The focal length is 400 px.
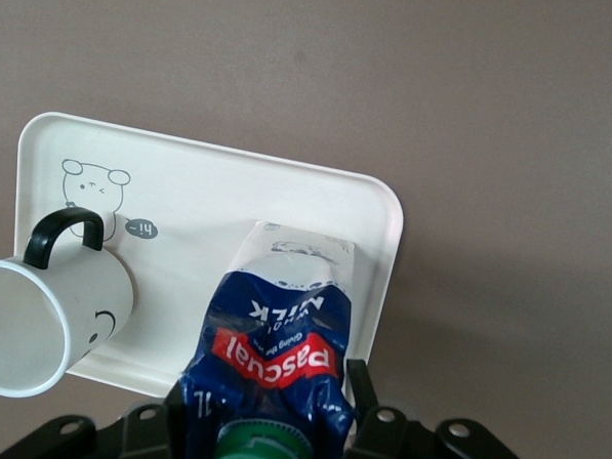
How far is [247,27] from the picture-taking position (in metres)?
0.29

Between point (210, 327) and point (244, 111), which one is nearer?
point (210, 327)

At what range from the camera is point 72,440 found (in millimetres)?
101

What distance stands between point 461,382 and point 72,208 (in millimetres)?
326

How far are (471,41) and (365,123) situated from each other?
8.9 centimetres

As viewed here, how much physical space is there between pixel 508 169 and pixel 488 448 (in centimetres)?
23.2

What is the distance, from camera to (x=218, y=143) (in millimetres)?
305

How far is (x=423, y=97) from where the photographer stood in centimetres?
28.2

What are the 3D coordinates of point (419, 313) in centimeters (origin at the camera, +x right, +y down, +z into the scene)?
(8.9, 6.6, 30.9)

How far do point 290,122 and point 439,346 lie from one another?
20.9cm

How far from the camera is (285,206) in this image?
0.999 feet

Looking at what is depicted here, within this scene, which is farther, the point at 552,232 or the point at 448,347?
the point at 448,347

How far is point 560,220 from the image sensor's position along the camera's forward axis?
28.5 centimetres

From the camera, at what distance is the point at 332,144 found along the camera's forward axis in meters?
0.29

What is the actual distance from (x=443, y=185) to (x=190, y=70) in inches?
8.15

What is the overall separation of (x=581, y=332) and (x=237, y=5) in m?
0.35

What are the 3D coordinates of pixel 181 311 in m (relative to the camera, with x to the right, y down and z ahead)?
(-0.105, 0.070, 0.333)

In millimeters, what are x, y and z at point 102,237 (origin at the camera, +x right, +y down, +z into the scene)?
(-162, 6, 314)

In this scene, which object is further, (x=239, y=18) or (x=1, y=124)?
(x=1, y=124)

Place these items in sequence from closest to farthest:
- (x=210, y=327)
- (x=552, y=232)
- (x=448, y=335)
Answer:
(x=210, y=327) < (x=552, y=232) < (x=448, y=335)

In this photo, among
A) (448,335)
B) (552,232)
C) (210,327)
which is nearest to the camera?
(210,327)

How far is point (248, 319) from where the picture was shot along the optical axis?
15.2 cm

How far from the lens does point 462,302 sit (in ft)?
0.99
